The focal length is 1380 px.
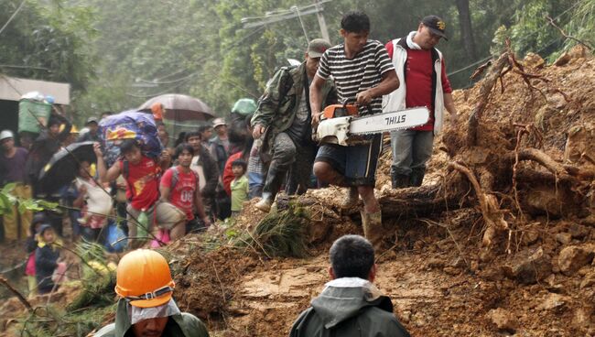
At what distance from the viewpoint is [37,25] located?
87.3 ft

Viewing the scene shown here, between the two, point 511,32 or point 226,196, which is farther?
point 511,32

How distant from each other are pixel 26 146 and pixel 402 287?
1169 centimetres

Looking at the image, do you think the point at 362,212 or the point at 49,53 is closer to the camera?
the point at 362,212

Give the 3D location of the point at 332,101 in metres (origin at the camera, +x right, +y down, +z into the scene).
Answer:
(0.32, -0.61, 12.42)

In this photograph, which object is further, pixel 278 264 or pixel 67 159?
pixel 67 159

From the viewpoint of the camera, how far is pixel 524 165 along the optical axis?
34.0 feet

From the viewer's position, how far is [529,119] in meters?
11.8

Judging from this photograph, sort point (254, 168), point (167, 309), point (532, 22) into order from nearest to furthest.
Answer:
point (167, 309) < point (254, 168) < point (532, 22)

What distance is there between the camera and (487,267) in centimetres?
970

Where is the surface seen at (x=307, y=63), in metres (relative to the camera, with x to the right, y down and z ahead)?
(0.09, -0.94, 12.38)

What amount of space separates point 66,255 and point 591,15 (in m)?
7.86

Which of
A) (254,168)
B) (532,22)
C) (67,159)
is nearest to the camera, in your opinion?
(254,168)

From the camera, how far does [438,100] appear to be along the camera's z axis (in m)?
12.5

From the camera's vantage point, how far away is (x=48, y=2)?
96.9ft

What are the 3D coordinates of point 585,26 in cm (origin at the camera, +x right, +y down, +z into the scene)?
(420, -208, 2008)

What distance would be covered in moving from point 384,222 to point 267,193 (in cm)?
139

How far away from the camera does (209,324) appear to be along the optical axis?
10625mm

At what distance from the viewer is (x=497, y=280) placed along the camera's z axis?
9.50 metres

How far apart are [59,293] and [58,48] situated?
46.7 feet

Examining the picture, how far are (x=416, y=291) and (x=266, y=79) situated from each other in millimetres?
26660

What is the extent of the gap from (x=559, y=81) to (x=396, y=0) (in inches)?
658

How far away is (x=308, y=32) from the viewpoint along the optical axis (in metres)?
35.3
